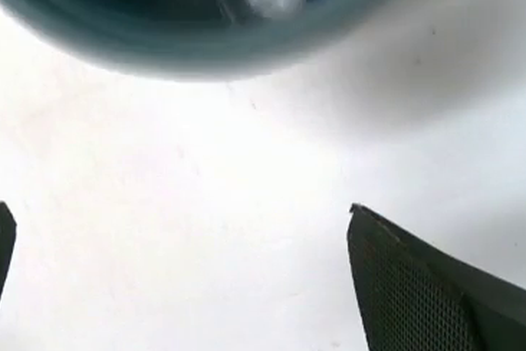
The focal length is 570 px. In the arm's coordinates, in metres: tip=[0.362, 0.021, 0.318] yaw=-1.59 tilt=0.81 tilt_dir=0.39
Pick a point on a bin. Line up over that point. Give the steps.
Bin: at (89, 3)
Spot straight below the gripper: (351, 118)
Gap right in the image ≈ -0.080 m
Gap up in the image ≈ 0.064 m
Image right, in the arm's axes = (cos(yaw), sin(yaw)) = (cos(-1.59), sin(-1.59)) = (-0.019, -1.000)
Image up, in the arm's axes = (-sin(yaw), cos(yaw)) = (1.000, -0.019)
Move = gap right × image right + gap up × image up = -0.080 × (-0.019, -1.000) + 0.064 × (1.000, -0.019) = (0.066, 0.079) m
Goal = tip + move = (0.362, 0.021) + (0.066, 0.079) = (0.428, 0.100) m
Length of the move = √(0.066² + 0.079²) = 0.103 m
Lined up to begin with (within 0.02 m)? 0.103 ≥ 0.02, so no
